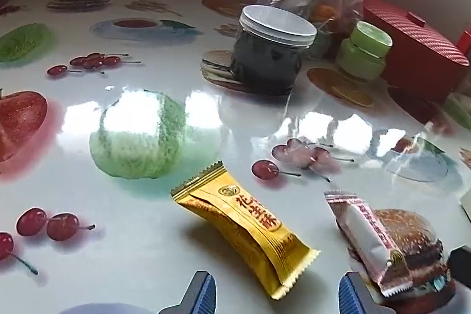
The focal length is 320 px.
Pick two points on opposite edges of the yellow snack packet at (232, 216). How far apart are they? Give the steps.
Real size ~ 8.0 cm
Edges: (191, 178), (298, 278)
Apparent size = sqrt((298 - 191)**2 + (278 - 178)**2) = 146 px
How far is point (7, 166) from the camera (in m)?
0.148
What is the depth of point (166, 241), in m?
0.159
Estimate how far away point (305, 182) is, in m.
0.217
